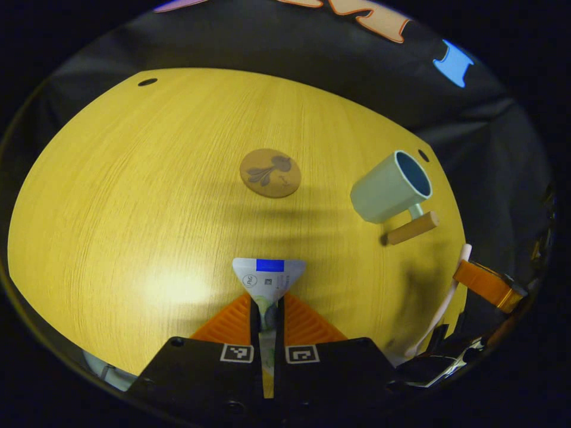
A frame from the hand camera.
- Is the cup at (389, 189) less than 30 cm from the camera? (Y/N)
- Y
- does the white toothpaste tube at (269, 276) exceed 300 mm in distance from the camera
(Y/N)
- N
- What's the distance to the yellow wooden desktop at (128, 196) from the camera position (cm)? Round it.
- Around 17 cm
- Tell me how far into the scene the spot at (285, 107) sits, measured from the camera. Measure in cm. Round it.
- Around 33 cm
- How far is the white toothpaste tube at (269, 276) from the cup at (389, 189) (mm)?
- Around 184 mm
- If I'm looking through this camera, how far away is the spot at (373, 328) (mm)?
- Around 202 mm
